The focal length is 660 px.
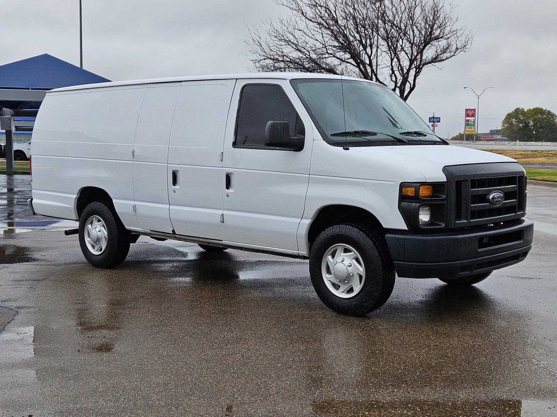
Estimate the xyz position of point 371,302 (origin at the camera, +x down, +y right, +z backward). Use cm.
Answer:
(80, 79, -566)

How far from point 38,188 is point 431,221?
5.54m

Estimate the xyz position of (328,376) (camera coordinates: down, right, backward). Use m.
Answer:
(1.11, 0.33, -4.38)

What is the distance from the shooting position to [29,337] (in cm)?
522

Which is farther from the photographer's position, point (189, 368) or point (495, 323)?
point (495, 323)

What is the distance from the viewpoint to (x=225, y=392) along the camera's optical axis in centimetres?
407

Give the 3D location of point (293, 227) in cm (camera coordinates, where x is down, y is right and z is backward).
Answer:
(17, 14, -613)

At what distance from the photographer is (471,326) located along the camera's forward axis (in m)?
5.61

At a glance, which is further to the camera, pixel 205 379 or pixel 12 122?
pixel 12 122

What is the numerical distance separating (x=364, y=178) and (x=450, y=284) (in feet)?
7.45

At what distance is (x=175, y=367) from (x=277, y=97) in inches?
116

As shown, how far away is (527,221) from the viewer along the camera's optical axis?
20.8 feet

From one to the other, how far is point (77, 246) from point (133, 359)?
18.1 feet

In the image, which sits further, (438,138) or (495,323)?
(438,138)

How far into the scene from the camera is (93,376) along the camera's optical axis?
14.3ft

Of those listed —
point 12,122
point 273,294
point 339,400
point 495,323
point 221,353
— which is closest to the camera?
point 339,400

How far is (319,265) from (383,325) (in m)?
0.79

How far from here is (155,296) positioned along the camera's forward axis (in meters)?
6.65

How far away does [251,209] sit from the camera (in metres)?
6.45

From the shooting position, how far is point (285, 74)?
6.45m

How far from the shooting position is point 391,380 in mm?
4309

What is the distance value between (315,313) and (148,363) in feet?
6.16

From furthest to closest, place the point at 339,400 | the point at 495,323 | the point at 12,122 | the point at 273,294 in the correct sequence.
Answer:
the point at 12,122 > the point at 273,294 > the point at 495,323 > the point at 339,400
